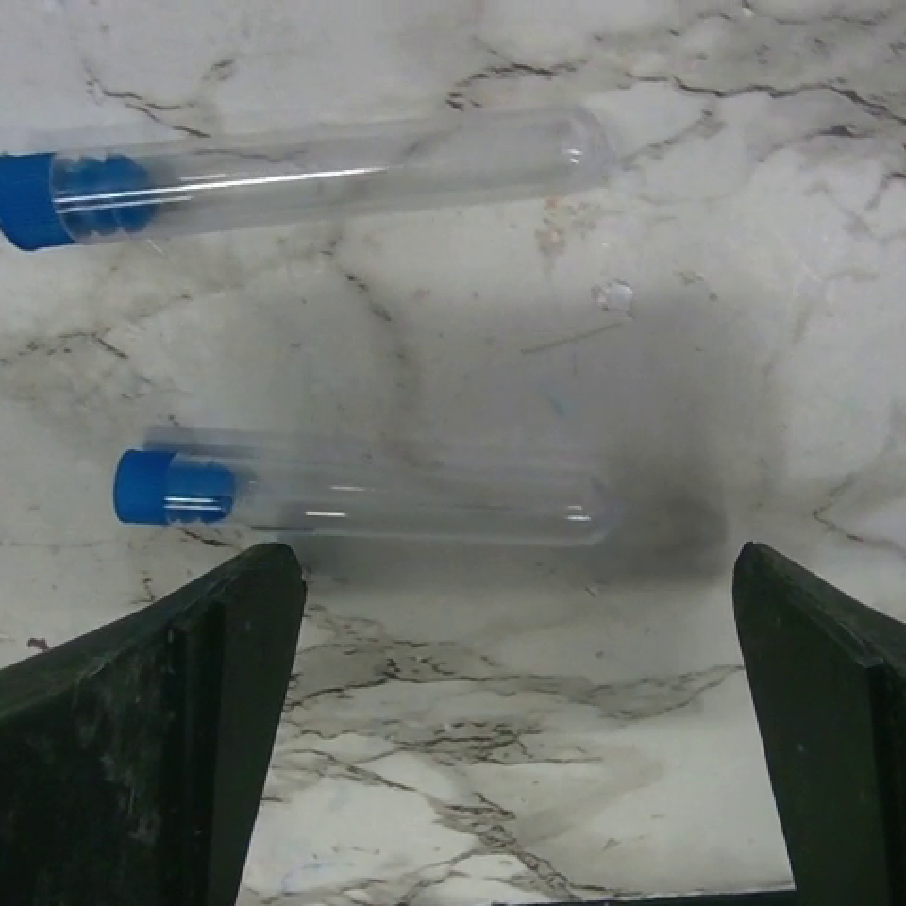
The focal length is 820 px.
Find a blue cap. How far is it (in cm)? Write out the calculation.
Position in the image: (168, 491)
Endpoints: (114, 486), (234, 486)
Size in the image = 234 - 114 = 120 px
Actual size ≈ 1.9 cm
Distance from the camera = focal length · actual size / size in the image = 820 · 1.9 / 120 = 13.0 cm
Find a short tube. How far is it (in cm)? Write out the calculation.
Position in the image: (251, 180)
Endpoints: (297, 132), (305, 220)
Size in the image = √((305 - 297)² + (220 - 132)²) = 88 px
Actual size ≈ 1.2 cm
Distance from the camera = focal length · actual size / size in the image = 820 · 1.2 / 88 = 11.2 cm
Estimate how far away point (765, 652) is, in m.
0.129
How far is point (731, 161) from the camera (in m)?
0.124
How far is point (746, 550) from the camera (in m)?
0.144
